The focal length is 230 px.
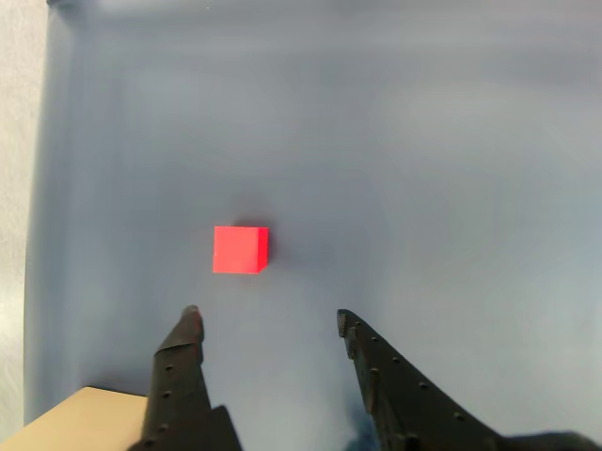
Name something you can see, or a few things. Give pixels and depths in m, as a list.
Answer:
- red cube (239, 249): 0.148 m
- dark worktop (423, 170): 0.161 m

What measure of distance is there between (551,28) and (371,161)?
151mm

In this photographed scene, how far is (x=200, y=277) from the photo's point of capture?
0.178 meters

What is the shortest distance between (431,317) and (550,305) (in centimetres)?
8.3

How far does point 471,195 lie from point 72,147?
297 millimetres

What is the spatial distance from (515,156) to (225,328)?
0.242 m

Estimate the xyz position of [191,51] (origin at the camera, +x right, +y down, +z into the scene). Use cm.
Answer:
(-7.5, -12.8, 16.9)

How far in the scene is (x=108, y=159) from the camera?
0.176 m

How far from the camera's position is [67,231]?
183 mm

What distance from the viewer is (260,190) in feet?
0.559

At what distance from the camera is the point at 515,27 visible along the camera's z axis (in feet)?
0.500

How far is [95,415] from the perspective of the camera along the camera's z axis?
15.3 cm

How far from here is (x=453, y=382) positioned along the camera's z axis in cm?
17.0

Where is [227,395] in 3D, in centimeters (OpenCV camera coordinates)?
(-5.3, 13.5, 18.4)

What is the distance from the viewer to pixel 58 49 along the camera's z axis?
0.171 metres
